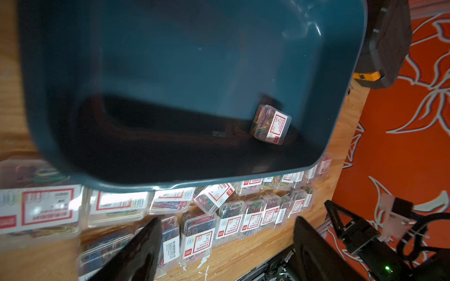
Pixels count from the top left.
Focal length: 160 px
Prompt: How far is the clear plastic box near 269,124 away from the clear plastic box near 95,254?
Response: 0.258 m.

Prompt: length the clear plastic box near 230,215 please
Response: 0.071 m.

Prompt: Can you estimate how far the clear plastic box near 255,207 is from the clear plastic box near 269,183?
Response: 0.051 m.

